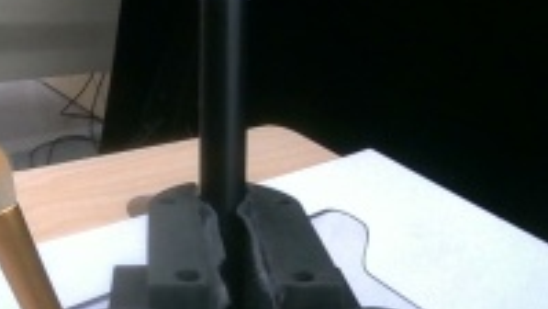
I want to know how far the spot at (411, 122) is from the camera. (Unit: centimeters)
approx. 126.7cm
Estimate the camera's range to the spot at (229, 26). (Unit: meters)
approx. 0.103m
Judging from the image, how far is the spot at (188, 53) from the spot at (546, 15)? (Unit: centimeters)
approx. 72.1cm
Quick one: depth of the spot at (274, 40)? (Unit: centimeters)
approx. 142.3cm
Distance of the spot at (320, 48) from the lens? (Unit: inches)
approx. 53.4in
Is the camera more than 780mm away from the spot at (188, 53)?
yes
